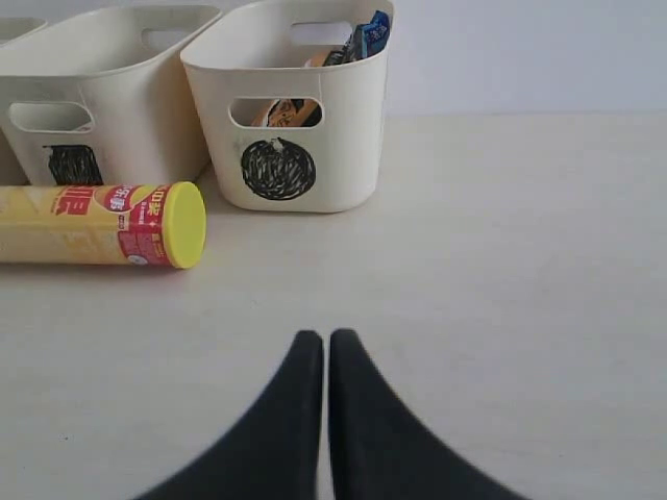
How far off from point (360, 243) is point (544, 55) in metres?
0.35

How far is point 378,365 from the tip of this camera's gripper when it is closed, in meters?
0.23

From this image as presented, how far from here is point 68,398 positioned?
0.33m

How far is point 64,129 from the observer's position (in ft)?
1.57

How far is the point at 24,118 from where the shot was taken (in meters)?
0.47

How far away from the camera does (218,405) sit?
1.049ft

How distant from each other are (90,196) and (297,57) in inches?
12.83

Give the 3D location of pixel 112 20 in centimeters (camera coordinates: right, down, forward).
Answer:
(-26.7, -25.3, 63.1)

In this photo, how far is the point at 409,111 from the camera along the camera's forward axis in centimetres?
66.6

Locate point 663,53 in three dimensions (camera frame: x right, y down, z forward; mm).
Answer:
(377, -198, 588)

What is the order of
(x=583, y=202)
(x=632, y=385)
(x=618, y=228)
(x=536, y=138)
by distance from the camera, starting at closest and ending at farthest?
(x=632, y=385) < (x=618, y=228) < (x=583, y=202) < (x=536, y=138)

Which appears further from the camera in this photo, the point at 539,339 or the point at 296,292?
the point at 296,292

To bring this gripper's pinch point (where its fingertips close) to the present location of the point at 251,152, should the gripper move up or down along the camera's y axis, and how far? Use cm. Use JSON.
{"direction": "up", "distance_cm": 9.8}

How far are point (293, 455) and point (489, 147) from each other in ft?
1.82

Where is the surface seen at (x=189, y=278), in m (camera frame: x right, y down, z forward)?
(-0.117, 0.042, 0.422)

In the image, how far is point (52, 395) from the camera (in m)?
0.33

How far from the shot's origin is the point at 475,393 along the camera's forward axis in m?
0.31

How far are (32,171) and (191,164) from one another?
14.6cm

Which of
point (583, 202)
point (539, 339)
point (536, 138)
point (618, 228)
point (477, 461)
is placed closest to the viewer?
point (477, 461)

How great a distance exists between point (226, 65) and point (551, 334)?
40.5 cm

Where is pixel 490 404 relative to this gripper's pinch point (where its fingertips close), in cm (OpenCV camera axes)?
(9.5, 7.3, 18.7)

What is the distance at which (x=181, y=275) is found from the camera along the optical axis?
1.396ft

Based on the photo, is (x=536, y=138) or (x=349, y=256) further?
(x=536, y=138)

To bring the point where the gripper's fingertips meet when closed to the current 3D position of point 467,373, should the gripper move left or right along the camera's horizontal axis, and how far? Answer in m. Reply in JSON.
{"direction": "right", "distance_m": 0.087}

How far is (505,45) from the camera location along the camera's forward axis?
1.982 feet

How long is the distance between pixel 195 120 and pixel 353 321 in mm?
272

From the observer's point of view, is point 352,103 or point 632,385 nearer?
point 632,385
